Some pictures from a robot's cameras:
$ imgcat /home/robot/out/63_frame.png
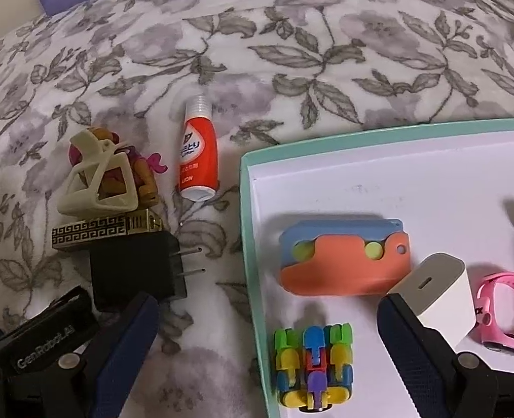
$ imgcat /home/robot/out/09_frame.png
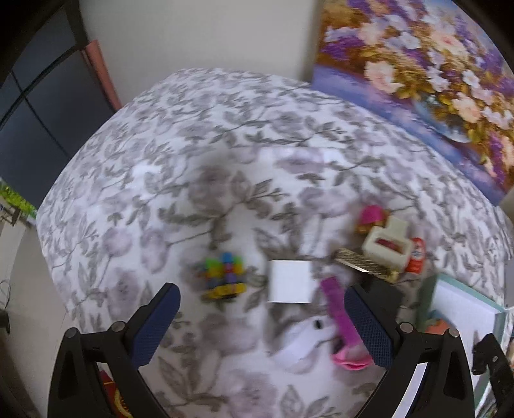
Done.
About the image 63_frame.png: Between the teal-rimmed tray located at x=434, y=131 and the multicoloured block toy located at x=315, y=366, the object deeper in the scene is the teal-rimmed tray.
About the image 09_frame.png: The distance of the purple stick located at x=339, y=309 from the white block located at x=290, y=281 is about 2 inches.
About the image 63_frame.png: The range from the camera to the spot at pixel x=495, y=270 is 6 inches.
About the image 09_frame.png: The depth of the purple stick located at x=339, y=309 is 7 inches.
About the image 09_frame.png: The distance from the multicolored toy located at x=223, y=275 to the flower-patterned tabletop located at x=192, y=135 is 10 inches.
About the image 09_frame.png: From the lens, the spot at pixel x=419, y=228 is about 8 inches away.
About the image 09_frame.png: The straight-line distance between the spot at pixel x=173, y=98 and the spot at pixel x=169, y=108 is 2 inches.
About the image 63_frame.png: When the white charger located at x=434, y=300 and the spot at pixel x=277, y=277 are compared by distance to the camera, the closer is the white charger located at x=434, y=300.
